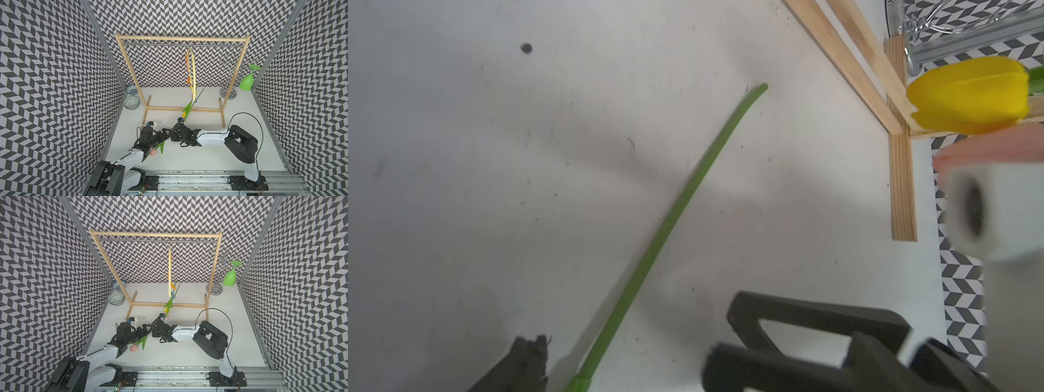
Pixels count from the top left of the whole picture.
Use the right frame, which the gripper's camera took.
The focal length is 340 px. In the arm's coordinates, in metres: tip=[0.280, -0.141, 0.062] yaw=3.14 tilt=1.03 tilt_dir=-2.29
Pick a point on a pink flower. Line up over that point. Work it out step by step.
Pink flower: pixel (999, 148)
Going straight down, the gripper lands at: (588, 320)
Error right in the image ≈ 0.095 m
Error up in the image ≈ 0.059 m
Image right, in the arm's axes = (cos(yaw), sin(yaw)) = (cos(3.14), sin(3.14)) = (-1.000, 0.002)
Image up, in the arm's axes = (-sin(yaw), cos(yaw)) = (-0.002, -1.000)
Move = error right × image right + error up × image up = 0.095 × (-1.000, 0.002) + 0.059 × (-0.002, -1.000) = (-0.095, -0.059) m
New position = tip + move = (0.280, -0.141) + (-0.095, -0.059) = (0.185, -0.200) m
Length of the move = √((-0.095)² + (-0.059)²) = 0.112 m
Lined up before the move (within 0.02 m)? 0.112 ≥ 0.02, so no
